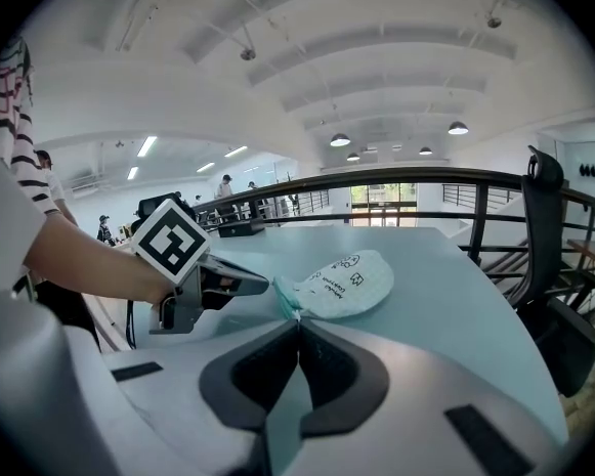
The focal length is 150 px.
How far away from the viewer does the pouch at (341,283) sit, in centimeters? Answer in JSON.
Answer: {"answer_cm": 21.9}
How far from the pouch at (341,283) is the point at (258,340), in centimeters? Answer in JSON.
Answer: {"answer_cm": 16.9}
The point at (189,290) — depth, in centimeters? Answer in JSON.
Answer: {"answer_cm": 15.4}
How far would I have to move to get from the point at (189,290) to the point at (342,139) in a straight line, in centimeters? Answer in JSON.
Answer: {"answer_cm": 448.9}
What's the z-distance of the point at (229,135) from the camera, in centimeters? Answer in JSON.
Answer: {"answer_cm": 325.8}
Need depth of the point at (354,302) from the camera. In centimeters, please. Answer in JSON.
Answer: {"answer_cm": 19.7}
